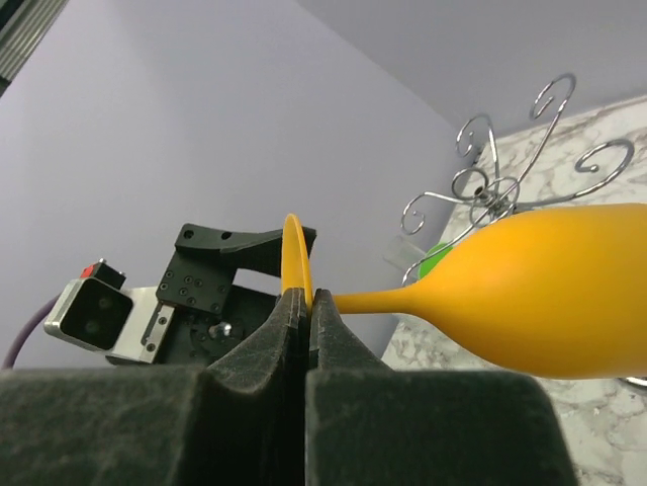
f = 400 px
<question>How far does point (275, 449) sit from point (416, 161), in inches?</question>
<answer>40.0 in</answer>
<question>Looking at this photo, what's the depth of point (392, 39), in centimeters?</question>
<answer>86.9 cm</answer>
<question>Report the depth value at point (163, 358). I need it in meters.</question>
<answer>0.277 m</answer>
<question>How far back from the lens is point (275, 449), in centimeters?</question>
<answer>6.1 cm</answer>
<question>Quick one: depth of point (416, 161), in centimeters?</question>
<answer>101.7 cm</answer>
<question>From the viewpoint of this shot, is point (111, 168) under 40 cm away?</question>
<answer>no</answer>
